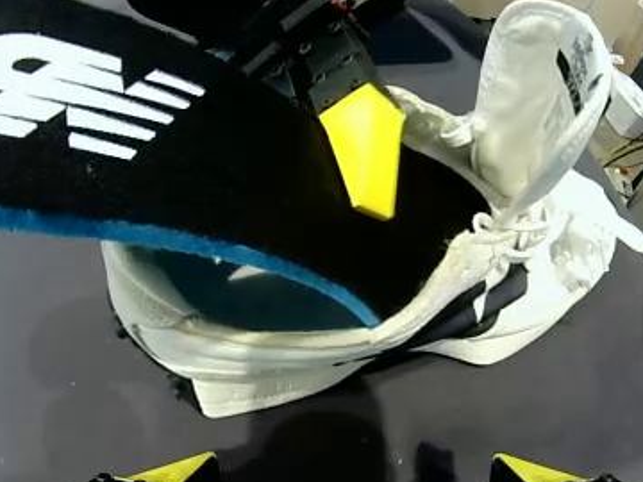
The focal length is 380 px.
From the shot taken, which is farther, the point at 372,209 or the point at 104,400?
the point at 104,400

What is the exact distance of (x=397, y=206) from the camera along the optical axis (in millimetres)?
123

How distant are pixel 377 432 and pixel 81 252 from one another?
23.3 cm

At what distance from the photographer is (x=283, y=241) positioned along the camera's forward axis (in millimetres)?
90

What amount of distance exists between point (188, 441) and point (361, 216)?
0.496 feet

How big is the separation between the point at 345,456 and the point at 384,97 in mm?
164

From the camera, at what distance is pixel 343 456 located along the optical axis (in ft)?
0.553

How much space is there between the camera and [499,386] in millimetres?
187

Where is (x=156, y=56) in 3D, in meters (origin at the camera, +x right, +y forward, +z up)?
(-0.037, 0.072, 0.043)

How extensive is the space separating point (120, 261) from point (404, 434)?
0.519 ft

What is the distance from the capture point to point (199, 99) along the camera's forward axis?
80mm

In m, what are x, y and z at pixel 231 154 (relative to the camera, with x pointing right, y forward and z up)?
(-0.021, 0.084, 0.020)

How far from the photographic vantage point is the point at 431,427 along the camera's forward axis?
176 millimetres

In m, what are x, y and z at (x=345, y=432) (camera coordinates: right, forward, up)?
(0.011, 0.175, -0.098)

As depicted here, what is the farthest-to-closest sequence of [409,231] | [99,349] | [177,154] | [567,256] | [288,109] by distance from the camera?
[99,349]
[567,256]
[409,231]
[288,109]
[177,154]

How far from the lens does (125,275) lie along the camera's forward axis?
106 mm

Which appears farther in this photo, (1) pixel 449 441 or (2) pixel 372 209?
(1) pixel 449 441

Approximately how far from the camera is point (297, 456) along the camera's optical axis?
0.169 m

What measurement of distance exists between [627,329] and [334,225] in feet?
0.820

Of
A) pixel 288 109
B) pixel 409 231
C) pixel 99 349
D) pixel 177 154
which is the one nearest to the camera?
pixel 177 154

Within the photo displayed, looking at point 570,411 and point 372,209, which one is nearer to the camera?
point 372,209

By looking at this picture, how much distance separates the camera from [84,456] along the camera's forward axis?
0.162 meters

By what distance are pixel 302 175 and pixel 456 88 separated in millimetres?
308
